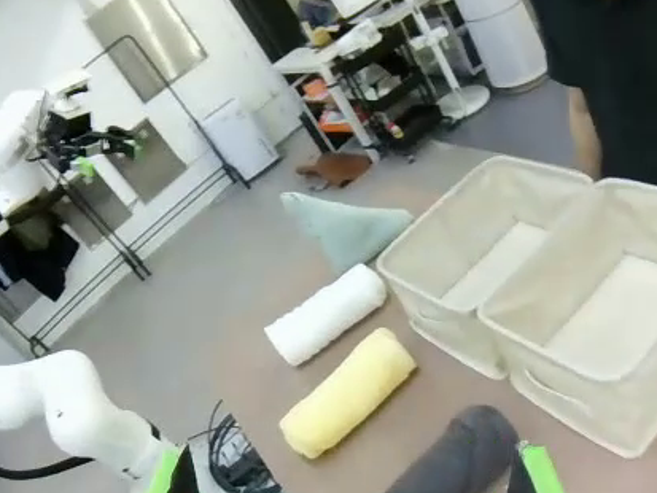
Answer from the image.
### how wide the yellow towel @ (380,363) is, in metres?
0.077

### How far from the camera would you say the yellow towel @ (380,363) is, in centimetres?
81.8

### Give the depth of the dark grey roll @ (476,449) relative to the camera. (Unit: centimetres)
62.6

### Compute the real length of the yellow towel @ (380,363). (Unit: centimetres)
21.3

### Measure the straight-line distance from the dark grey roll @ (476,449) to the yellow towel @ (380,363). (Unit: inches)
9.0

